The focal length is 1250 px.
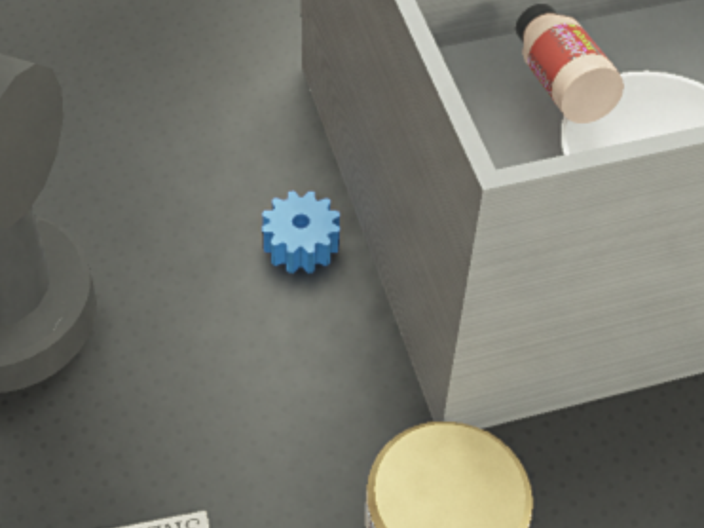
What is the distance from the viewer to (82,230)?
78.5 centimetres

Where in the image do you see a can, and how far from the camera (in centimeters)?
(446, 508), 64.5 centimeters

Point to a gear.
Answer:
(300, 232)

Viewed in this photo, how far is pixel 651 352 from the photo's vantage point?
2.287 ft

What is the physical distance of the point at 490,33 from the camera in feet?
2.913

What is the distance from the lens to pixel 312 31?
80.9cm

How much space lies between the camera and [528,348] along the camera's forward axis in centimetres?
65.2

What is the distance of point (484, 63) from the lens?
0.876 metres

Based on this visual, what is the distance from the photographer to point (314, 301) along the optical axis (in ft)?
2.490
